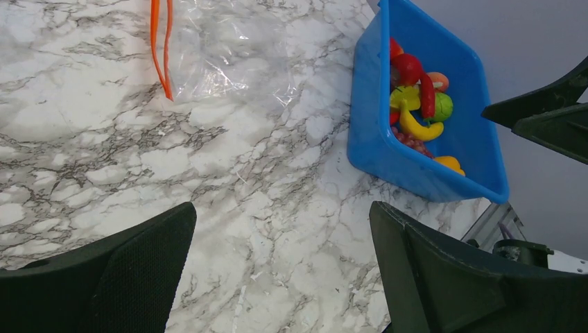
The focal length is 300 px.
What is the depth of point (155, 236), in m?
0.107
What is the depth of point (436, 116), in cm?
67.5
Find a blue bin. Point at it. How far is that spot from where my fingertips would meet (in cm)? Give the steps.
Where the fingertips would meet: pixel (281, 207), depth: about 14.9 cm
Blue bin: pixel (378, 155), depth: about 47.9 cm
Ahead = object depth - fingertip depth = 47.9 - 14.9 = 33.0 cm
Right of the fingertips: about 13.8 cm
Down from the fingertips: about -4.2 cm
Distance = sqrt(ahead^2 + right^2 + down^2) = sqrt(33.0^2 + 13.8^2 + (-4.2)^2) = 36.0 cm
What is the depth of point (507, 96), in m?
0.685
